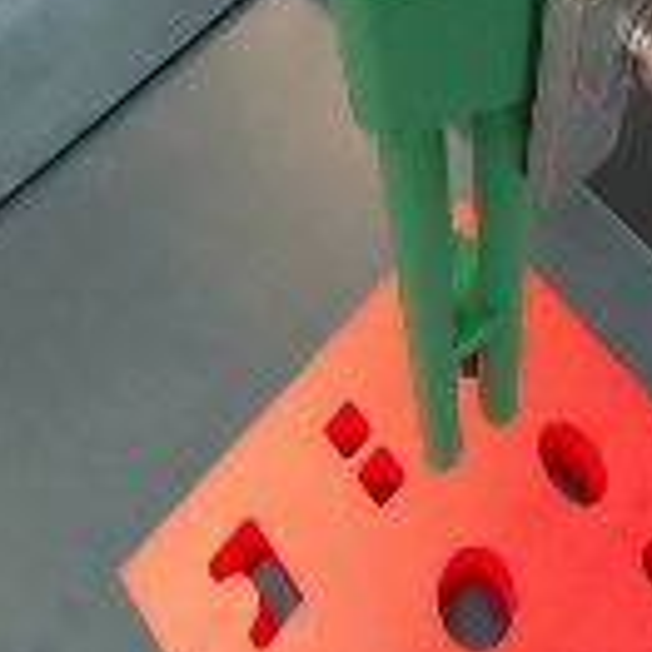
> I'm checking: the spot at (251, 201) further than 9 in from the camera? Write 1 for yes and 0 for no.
1
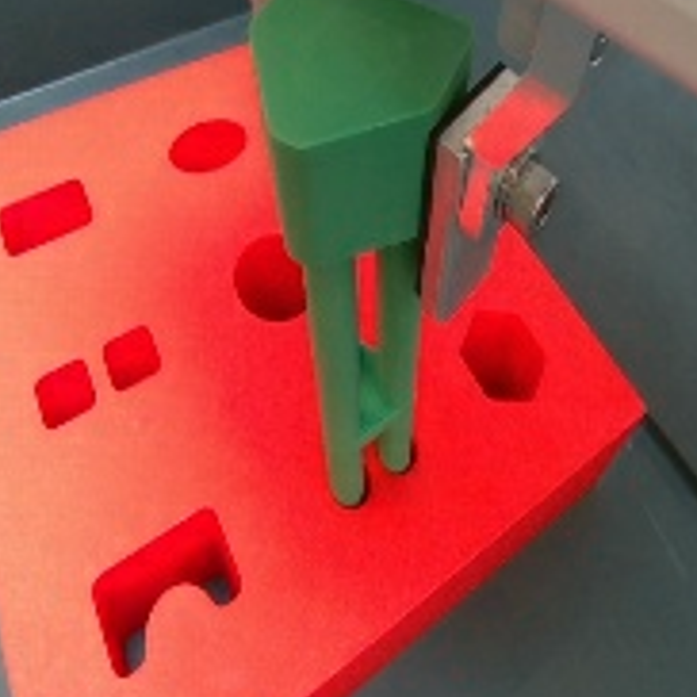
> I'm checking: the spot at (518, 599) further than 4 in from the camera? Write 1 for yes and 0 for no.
1
